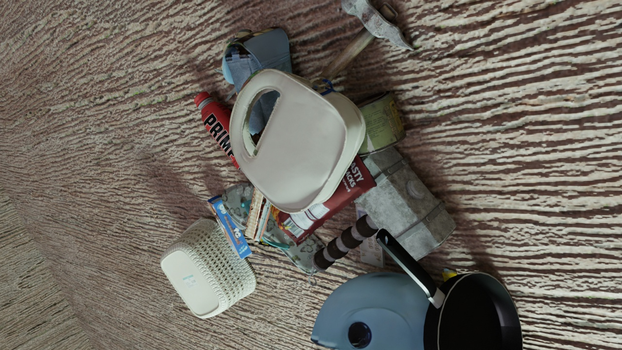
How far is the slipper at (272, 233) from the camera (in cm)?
94.0
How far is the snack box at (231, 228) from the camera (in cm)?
108.2
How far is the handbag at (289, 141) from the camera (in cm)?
66.6
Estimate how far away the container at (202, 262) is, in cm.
116.3
